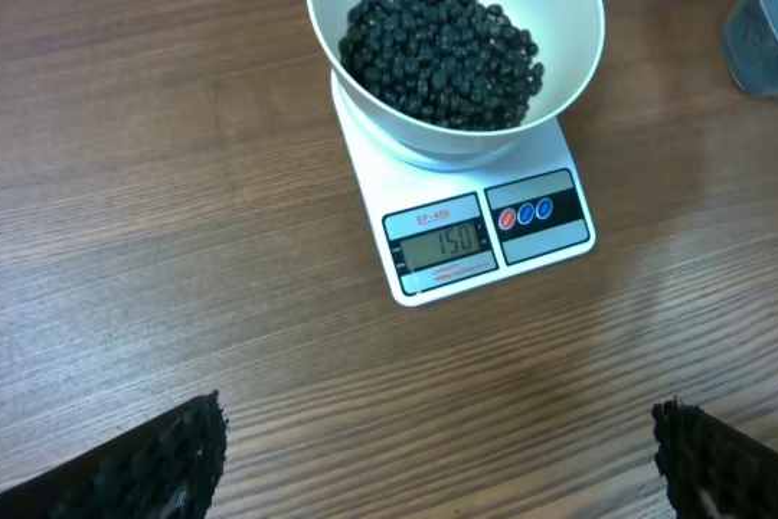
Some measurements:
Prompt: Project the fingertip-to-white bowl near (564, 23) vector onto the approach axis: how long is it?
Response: 26.6 cm

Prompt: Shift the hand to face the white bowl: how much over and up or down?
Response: 7.2 cm to the right, 7.7 cm up

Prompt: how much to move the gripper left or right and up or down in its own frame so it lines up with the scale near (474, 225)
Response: 1.5 cm to the right, 4.6 cm down

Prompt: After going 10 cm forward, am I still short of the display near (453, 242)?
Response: Yes

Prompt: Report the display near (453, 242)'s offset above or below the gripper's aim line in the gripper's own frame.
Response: 5.5 cm down

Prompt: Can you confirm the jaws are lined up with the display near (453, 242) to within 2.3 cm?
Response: No

